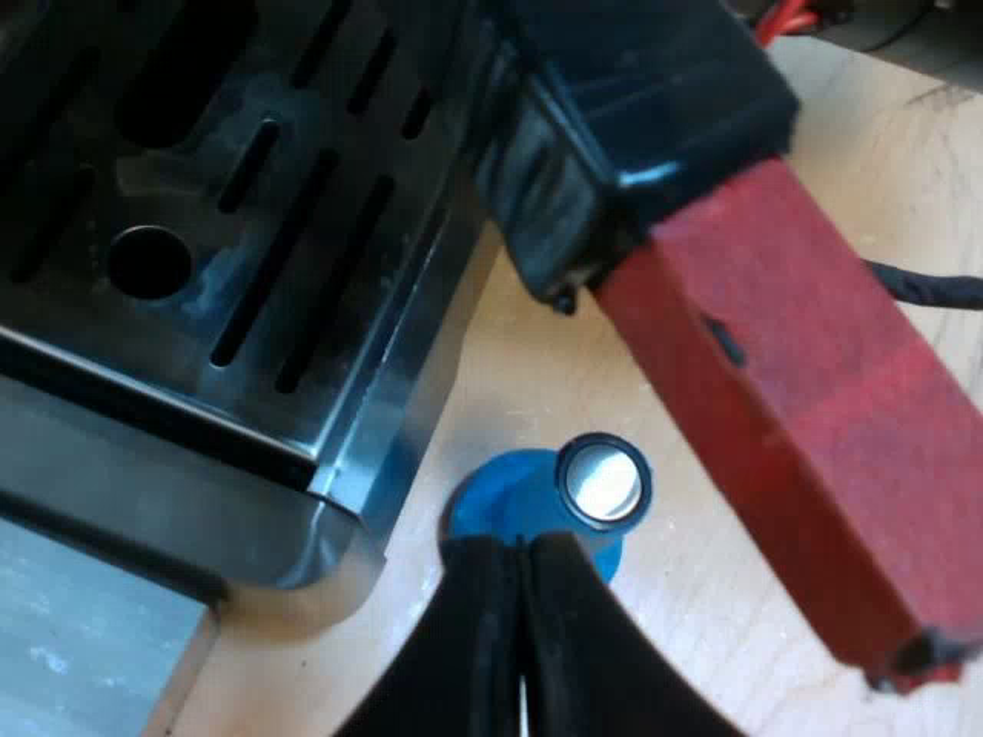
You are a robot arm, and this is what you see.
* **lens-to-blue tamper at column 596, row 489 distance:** 21.5 cm.
